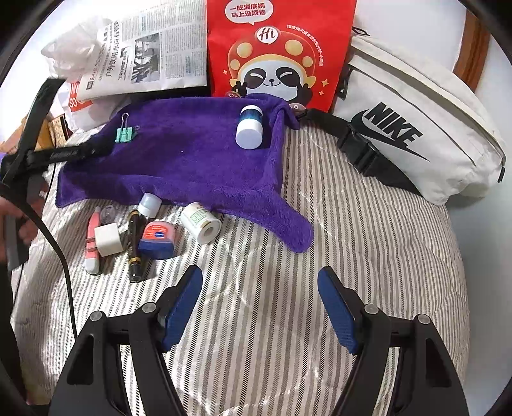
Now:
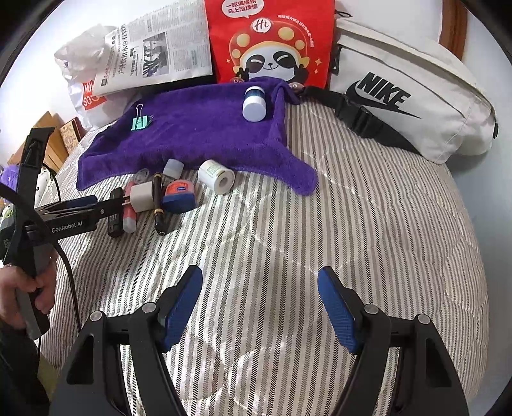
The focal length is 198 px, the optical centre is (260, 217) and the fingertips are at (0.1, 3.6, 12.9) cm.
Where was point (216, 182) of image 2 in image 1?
[200, 233]
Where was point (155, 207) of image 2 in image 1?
[131, 254]
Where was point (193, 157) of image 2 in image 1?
[175, 196]
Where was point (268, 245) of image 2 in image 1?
[255, 309]
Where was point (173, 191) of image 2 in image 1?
[151, 236]
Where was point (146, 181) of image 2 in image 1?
[112, 222]
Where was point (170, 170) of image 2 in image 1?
[149, 207]
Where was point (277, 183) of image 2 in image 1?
[269, 234]
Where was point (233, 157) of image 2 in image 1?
[221, 202]
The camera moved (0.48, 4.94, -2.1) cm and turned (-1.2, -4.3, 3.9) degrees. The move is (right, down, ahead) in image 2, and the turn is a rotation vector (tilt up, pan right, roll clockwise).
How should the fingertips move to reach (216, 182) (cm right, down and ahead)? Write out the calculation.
In image 1: (200, 233)
Lens distortion: small
With the camera's turn undone = (200, 233) rotated by (1.2, 4.3, -3.9) degrees = (217, 232)
Shift in y = 232 − 182 = 50 px
Pixels from centre = 232 − 217 = 15 px
Depth = (focal length × move down − pixels from centre × move ahead) / shift = (198 × 4.94 − 15 × (-2.1)) / 50 = (978.12 − (-31.5)) / 50 = 1009.62 / 50 = 20.2 cm
Right of the camera = (x − centre x) × depth / focal length = (216 − 260) × 20.2 / 198 = -4.5 cm
Down from the camera = (y − centre y) × depth / focal length = (182 − 217) × 20.2 / 198 = -3.6 cm
Offset = (right, down, depth) − fingertips = (-4.5, -3.6, 20.2) − (0.1, 3.6, 12.9) = (-4.6, -7.2, 7.3) cm
Between the fingers? no
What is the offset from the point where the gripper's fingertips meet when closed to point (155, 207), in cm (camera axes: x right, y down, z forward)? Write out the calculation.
In image 1: (131, 254)
Lens distortion: too large to triangulate
Estimated depth ≈ 18.8 cm
Right of the camera ≈ -11.1 cm
Down from the camera ≈ -1.1 cm
Offset = (right, down, depth) − fingertips = (-11.1, -1.1, 18.8) − (0.1, 3.6, 12.9) = (-11.2, -4.7, 5.9) cm
Between the fingers? no
